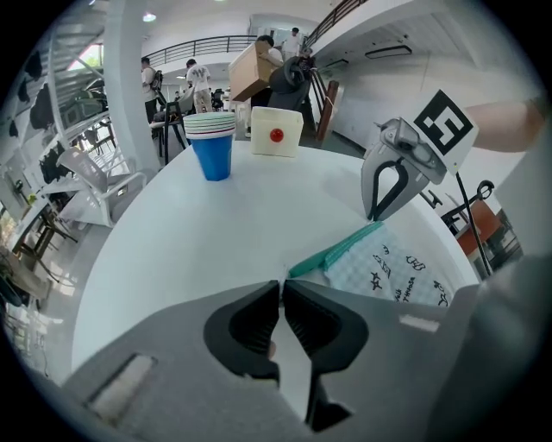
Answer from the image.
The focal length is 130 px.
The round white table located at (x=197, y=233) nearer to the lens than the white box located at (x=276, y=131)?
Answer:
yes
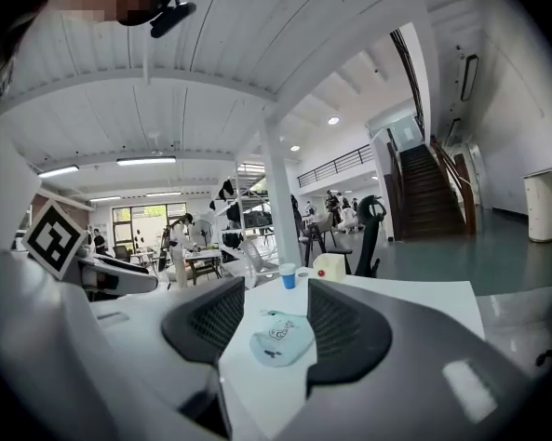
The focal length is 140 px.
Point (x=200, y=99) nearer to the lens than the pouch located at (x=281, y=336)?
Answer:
no
